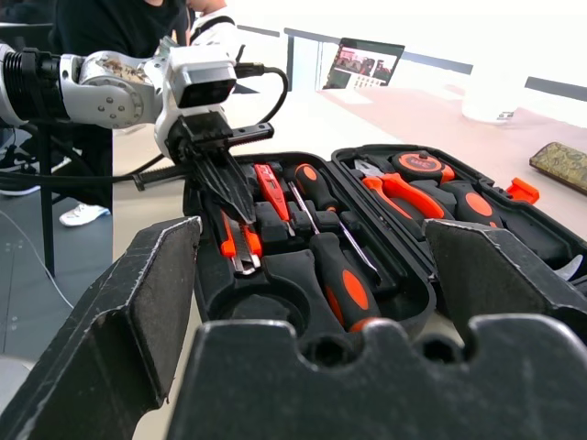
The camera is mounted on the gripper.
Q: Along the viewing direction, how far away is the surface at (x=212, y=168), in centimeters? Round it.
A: Looks like 29 centimeters.
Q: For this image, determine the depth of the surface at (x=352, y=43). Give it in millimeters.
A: Looks like 1155 millimeters.
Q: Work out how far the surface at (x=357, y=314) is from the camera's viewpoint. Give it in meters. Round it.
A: Roughly 0.21 meters from the viewpoint.
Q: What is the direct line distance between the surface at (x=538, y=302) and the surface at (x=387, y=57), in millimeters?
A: Around 1110 millimeters.
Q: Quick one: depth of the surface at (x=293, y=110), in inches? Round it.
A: Estimated at 25 inches.
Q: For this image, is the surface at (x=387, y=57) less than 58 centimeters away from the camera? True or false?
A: false
